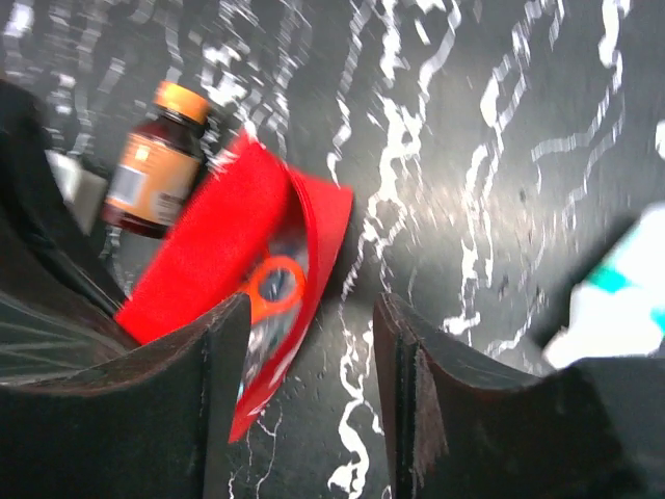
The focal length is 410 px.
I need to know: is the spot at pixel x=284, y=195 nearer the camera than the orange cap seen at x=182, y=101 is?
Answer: Yes
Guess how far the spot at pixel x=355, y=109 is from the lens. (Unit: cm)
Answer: I'd say 27 centimetres.
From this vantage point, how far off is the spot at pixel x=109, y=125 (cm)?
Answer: 31 centimetres or so.
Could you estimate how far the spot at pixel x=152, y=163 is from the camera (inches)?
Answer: That's 10 inches.
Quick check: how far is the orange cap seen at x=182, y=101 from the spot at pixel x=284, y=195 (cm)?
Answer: Straight line: 15 centimetres.
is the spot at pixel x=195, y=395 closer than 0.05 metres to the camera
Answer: No
